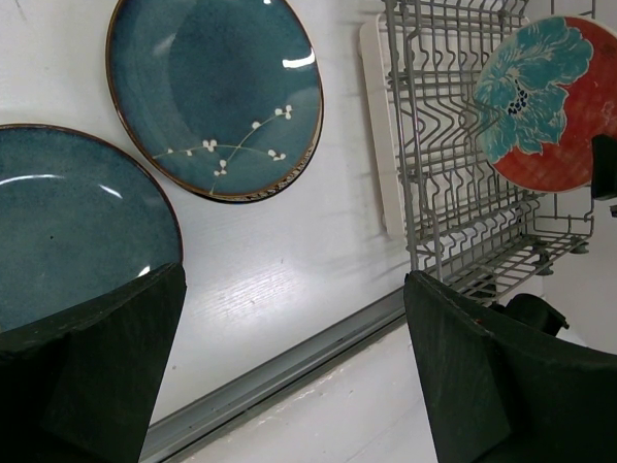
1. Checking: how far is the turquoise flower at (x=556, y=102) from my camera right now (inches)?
approximately 19.9 inches
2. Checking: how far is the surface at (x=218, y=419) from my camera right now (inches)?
approximately 17.6 inches
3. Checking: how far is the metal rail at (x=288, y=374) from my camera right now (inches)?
approximately 19.7 inches
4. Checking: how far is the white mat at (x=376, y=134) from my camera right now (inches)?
approximately 20.3 inches
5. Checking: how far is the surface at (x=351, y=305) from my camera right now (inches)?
approximately 21.5 inches
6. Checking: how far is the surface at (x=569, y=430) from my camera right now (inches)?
approximately 2.3 inches
